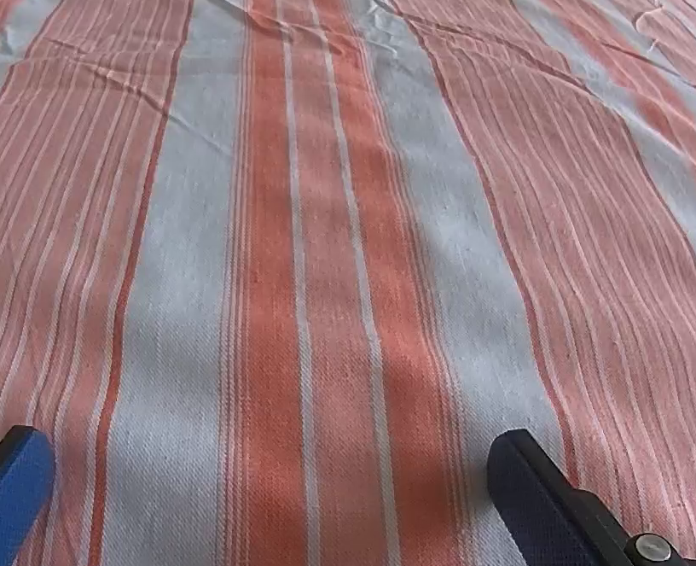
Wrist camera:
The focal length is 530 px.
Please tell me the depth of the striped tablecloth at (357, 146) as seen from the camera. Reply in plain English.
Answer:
Relative to the camera, the striped tablecloth at (357, 146) sits at a depth of 17.3 centimeters.
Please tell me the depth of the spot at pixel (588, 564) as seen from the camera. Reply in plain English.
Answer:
Relative to the camera, the spot at pixel (588, 564) sits at a depth of 6.8 centimeters.
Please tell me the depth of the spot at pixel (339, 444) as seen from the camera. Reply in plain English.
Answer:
Relative to the camera, the spot at pixel (339, 444) sits at a depth of 11.2 centimeters.
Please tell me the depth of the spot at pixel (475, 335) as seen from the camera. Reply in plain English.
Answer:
Relative to the camera, the spot at pixel (475, 335) sits at a depth of 13.3 centimeters.
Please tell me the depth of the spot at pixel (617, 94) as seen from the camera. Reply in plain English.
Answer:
Relative to the camera, the spot at pixel (617, 94) sits at a depth of 22.2 centimeters.
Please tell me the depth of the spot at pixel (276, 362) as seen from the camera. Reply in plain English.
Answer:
Relative to the camera, the spot at pixel (276, 362) sits at a depth of 12.2 centimeters.
